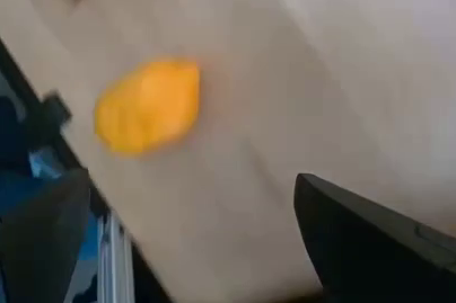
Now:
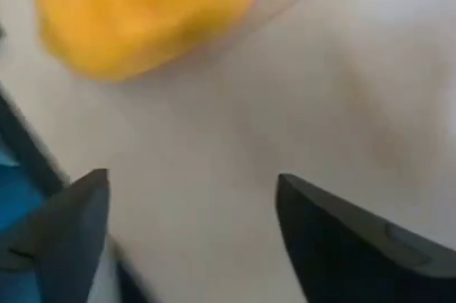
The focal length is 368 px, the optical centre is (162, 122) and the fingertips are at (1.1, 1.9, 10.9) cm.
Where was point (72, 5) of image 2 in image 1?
[112, 126]
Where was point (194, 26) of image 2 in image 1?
[164, 138]
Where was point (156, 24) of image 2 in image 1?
[147, 138]
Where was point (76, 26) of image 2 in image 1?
[111, 133]
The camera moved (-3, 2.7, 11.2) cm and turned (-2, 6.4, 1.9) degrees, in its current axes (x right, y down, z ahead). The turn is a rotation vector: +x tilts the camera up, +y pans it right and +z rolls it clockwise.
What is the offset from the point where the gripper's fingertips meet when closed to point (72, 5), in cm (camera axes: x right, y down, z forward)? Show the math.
In image 1: (112, 126)
Lens distortion: small
Without the rotation = (112, 126) rotated by (2, -6.4, -1.9) degrees = (69, 115)
Disparity in y = 115 - 5 = 110 px
Pixels from centre = 115 - 122 = -7 px
Depth = (focal length · move down - pixels from centre · move ahead) / disparity = (368 · 2.7 - (-7) · 11.2) / 110 = (993.6 - (-78.4)) / 110 = 1072 / 110 = 9.7 cm
Right of the camera = (x - centre x) · depth / focal length = (72 - 162) · 9.7 / 368 = -2.4 cm
Down from the camera = (y - centre y) · depth / focal length = (5 - 122) · 9.7 / 368 = -3.1 cm
From the fingertips = (right, down, depth) - fingertips = (-2.4, -3.1, 9.7) - (1.1, 1.9, 10.9) = (-3.5, -5.0, -1.2) cm
Is that point where the fingertips would close? no
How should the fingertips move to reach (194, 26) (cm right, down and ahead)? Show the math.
In image 1: (164, 138)
Lens distortion: small
Without the rotation = (164, 138) rotated by (2, -6.4, -1.9) degrees = (123, 126)
Disparity in y = 126 - 26 = 100 px
Pixels from centre = 126 - 122 = 4 px
Depth = (focal length · move down - pixels from centre · move ahead) / disparity = (368 · 2.7 - 4 · 11.2) / 100 = (993.6 - 44.8) / 100 = 948.8 / 100 = 9.5 cm
Right of the camera = (x - centre x) · depth / focal length = (194 - 162) · 9.5 / 368 = 0.8 cm
Down from the camera = (y - centre y) · depth / focal length = (26 - 122) · 9.5 / 368 = -2.5 cm
From the fingertips = (right, down, depth) - fingertips = (0.8, -2.5, 9.5) - (1.1, 1.9, 10.9) = (-0.3, -4.4, -1.4) cm
Is that point where the fingertips would close? no
